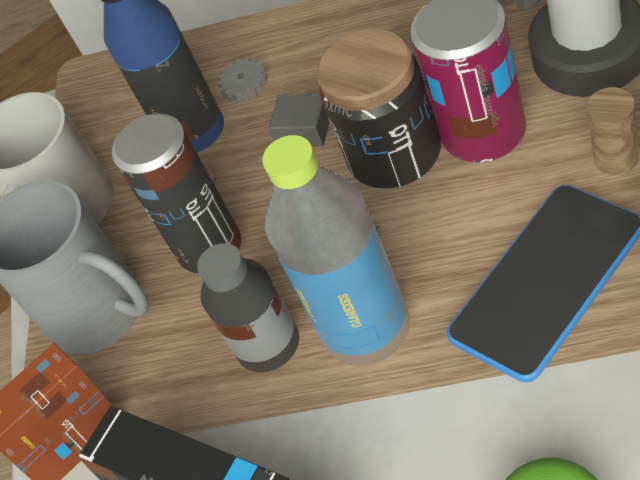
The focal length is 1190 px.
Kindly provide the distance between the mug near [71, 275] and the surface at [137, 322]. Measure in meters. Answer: Just about 0.088 m.
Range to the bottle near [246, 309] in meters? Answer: I'd say 0.785 m.
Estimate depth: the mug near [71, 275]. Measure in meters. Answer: It's about 0.829 m away.
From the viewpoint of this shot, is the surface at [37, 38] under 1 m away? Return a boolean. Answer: false
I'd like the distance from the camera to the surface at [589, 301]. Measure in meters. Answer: About 0.799 m.
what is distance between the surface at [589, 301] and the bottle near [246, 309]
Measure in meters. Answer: Somewhere around 0.230 m.
